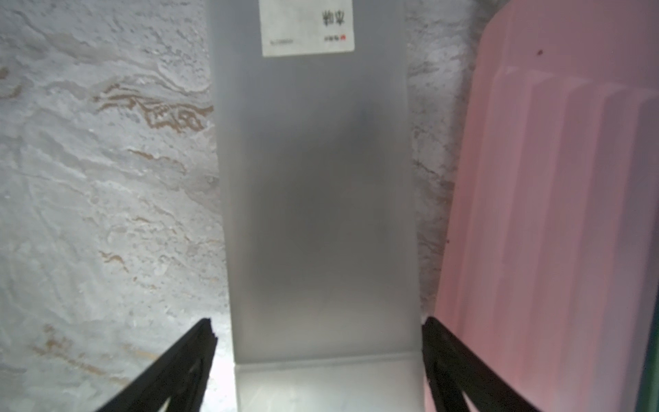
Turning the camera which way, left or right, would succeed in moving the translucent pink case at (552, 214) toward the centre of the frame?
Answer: right
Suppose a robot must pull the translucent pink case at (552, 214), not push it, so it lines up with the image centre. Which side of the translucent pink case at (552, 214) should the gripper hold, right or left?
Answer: left
